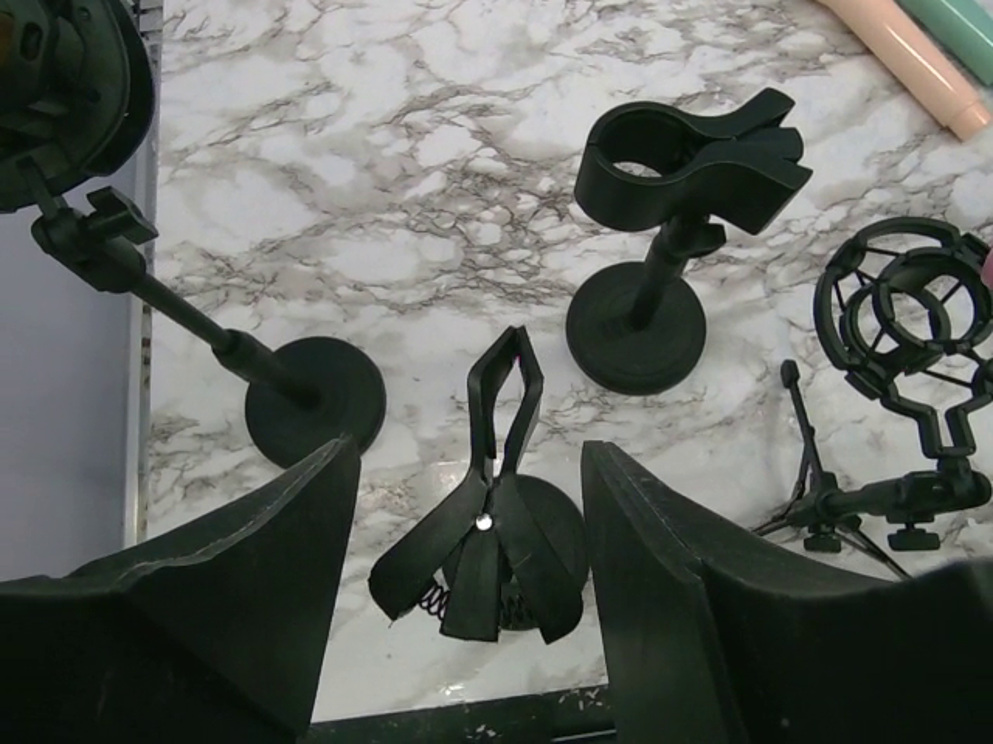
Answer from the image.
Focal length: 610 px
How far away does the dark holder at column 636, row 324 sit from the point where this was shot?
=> 464 mm
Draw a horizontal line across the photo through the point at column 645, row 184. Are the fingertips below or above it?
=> Below
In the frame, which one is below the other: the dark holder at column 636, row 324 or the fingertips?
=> The fingertips
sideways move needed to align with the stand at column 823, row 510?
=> Right by 207 mm
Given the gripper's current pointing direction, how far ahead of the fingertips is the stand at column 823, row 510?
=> 96 mm
